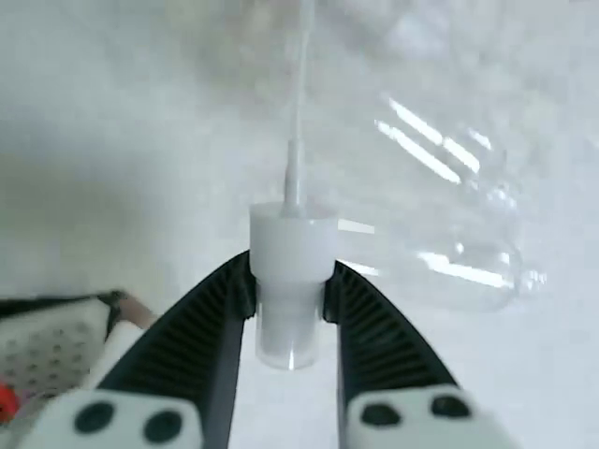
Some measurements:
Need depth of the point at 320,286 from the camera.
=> 12.8 cm.
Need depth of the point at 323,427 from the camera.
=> 24.5 cm.
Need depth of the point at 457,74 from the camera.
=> 18.8 cm.
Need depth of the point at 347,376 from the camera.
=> 8.9 cm.
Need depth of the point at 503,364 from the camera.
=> 24.2 cm.
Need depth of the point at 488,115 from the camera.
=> 19.7 cm.
